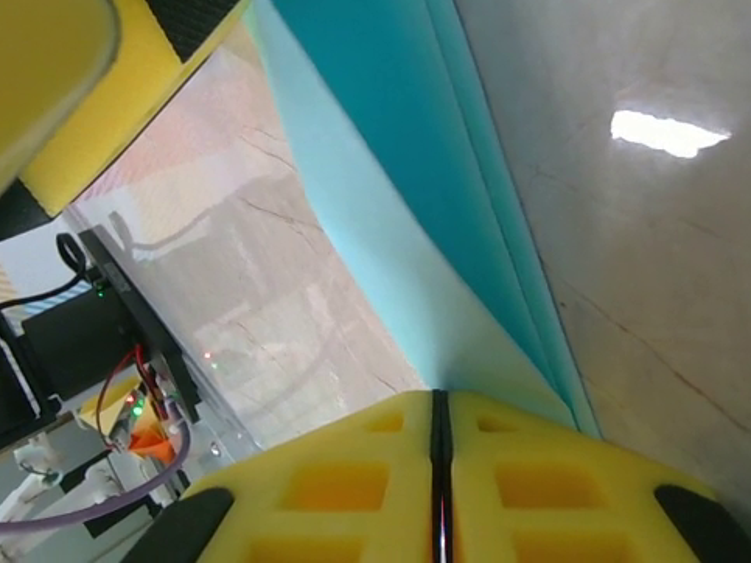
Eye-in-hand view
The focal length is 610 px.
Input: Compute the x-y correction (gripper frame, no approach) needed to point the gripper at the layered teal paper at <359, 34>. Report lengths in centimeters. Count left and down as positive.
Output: (1.0, -5.8)
